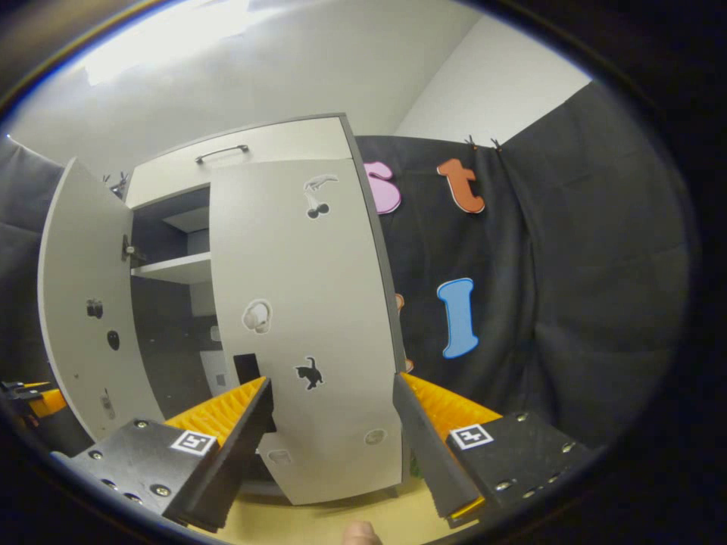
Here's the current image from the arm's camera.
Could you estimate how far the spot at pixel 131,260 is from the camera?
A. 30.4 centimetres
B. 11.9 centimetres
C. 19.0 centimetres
A. 30.4 centimetres
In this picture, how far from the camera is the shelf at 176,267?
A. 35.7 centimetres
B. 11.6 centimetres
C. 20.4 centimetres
A. 35.7 centimetres
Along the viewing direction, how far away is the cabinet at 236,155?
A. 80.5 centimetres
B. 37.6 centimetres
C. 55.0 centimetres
B. 37.6 centimetres
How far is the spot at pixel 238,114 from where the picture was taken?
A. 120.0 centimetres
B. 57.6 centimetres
A. 120.0 centimetres
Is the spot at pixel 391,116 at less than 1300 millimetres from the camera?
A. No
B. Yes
A. No
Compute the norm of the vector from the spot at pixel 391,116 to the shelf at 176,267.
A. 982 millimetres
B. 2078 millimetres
B. 2078 millimetres
